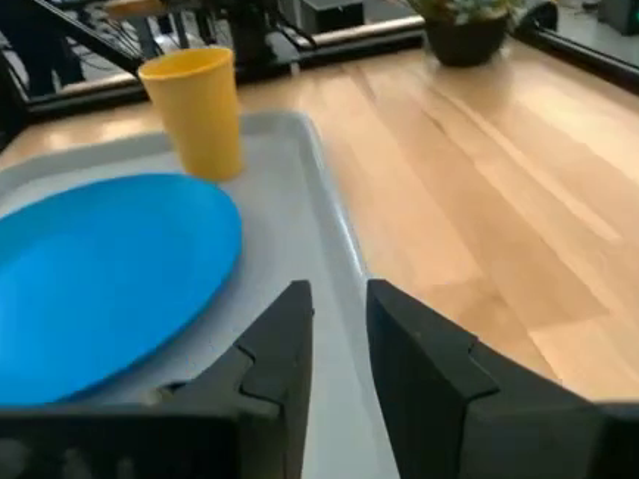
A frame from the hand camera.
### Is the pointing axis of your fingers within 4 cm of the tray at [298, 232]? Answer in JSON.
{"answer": false}

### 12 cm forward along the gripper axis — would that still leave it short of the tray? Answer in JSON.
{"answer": true}

